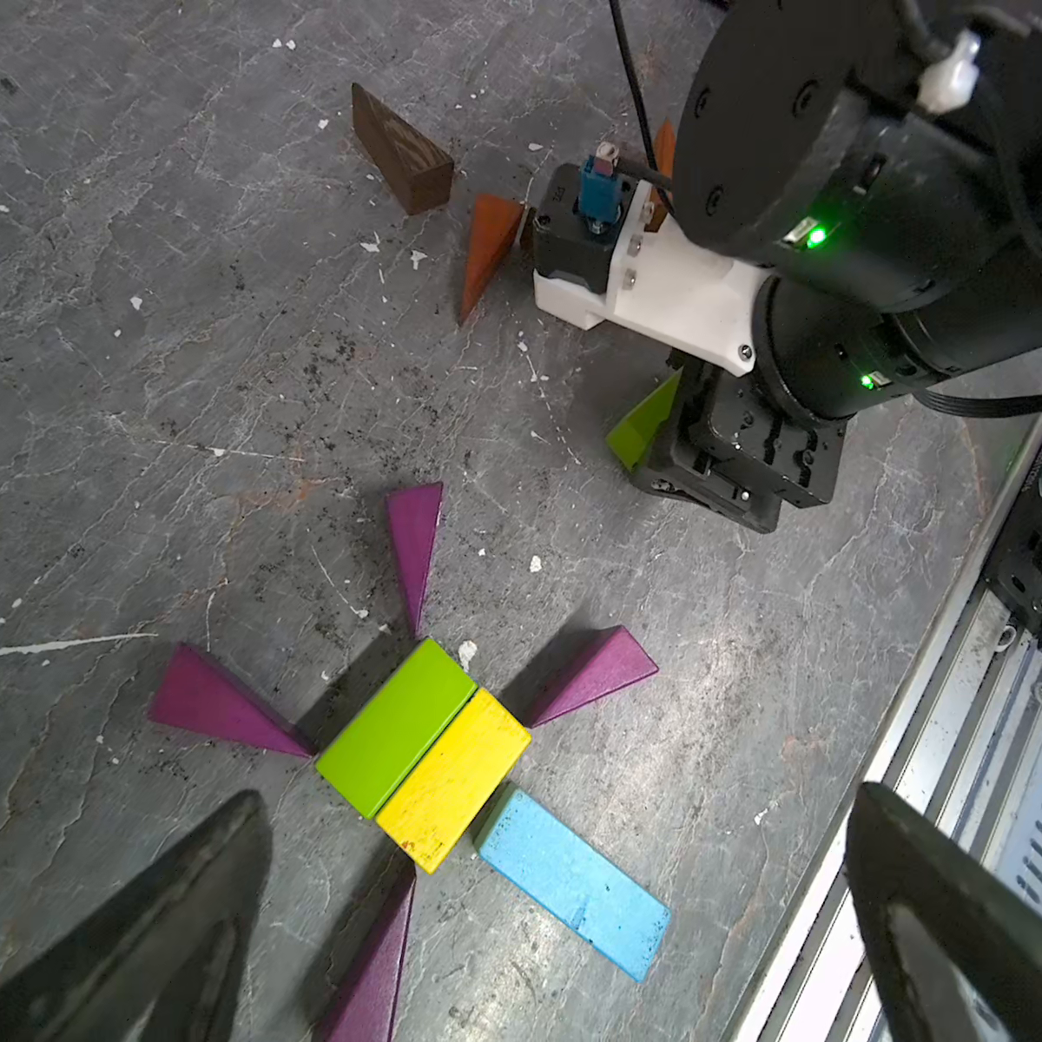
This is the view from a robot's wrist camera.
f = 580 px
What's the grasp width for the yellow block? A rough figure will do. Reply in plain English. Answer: Side to side, the width of the yellow block is about 1 inch.
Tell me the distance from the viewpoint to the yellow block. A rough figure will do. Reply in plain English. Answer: In this image, the depth of the yellow block is roughly 9 inches.
